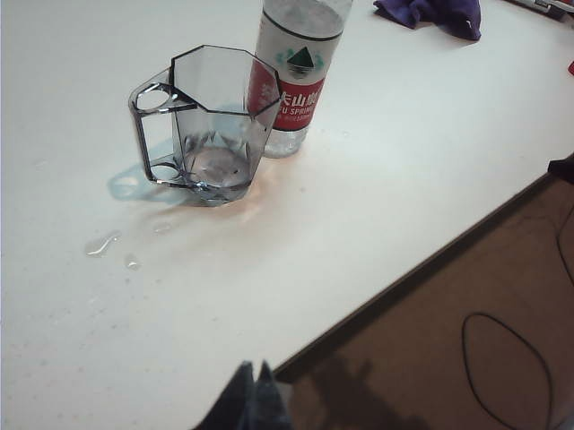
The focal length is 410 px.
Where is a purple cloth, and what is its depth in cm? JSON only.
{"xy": [431, 13], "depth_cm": 65.3}
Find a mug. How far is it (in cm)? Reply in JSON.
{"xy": [211, 125], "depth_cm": 28.6}
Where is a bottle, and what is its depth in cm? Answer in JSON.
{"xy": [295, 77], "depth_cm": 32.8}
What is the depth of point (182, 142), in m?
0.31
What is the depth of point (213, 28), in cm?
51.8
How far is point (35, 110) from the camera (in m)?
0.37
